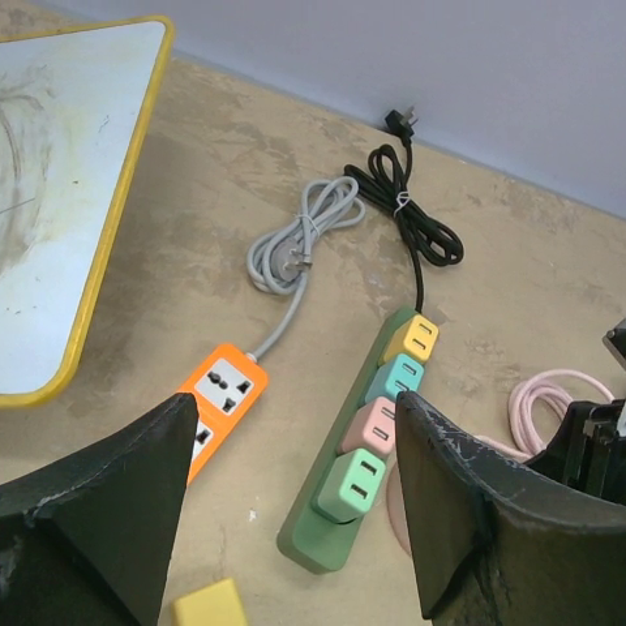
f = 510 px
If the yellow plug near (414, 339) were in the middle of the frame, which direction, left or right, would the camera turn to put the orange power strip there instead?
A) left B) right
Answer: A)
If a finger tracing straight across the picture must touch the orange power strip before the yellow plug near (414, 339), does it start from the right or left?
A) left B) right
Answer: A)
